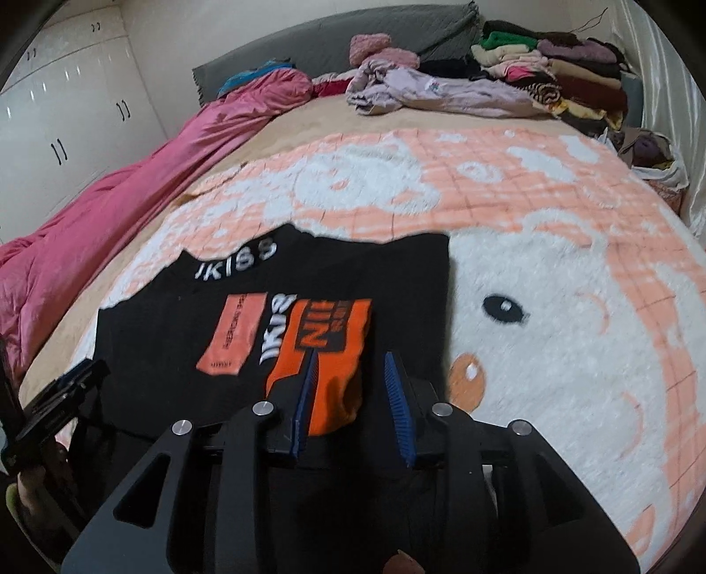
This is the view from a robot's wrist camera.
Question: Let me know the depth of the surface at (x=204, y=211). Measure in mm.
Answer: 409mm

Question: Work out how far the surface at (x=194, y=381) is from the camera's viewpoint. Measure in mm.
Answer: 160mm

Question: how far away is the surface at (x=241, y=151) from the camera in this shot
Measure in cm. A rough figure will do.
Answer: 71cm

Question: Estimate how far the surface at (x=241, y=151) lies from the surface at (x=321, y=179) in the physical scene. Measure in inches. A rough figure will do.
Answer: 21in

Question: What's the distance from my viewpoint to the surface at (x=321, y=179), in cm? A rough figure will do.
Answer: 37cm

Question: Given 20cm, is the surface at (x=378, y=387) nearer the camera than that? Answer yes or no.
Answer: yes

